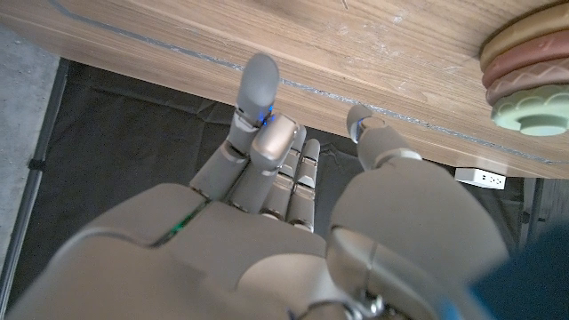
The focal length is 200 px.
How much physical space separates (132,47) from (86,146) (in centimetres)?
34.3

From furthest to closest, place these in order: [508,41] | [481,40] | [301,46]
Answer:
[301,46] → [481,40] → [508,41]

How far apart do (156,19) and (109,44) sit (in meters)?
0.19

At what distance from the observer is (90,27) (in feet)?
1.08

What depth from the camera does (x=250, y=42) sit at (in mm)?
274

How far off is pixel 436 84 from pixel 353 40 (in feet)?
0.46

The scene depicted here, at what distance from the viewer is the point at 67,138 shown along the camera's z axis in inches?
20.93

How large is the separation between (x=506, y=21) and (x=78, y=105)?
0.84 m

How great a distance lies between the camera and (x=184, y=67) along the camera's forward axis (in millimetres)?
400

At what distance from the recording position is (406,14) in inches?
7.19

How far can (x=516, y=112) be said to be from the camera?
0.17m

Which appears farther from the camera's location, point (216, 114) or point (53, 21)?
point (216, 114)

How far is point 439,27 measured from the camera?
0.614 feet

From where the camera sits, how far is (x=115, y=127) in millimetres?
546

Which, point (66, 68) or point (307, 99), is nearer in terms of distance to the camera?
point (307, 99)

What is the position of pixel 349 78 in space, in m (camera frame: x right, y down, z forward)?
(0.097, -0.127, 0.310)

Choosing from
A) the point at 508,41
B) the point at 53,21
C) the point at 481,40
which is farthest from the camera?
the point at 53,21

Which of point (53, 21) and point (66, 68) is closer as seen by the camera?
point (53, 21)

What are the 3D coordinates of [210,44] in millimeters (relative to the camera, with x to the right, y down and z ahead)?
(-117, -172, 300)

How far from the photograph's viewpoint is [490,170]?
0.68 metres

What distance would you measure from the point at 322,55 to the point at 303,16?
0.07 meters

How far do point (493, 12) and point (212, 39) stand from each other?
309 millimetres

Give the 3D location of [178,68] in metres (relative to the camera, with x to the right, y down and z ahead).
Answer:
(-0.229, -0.190, 0.416)
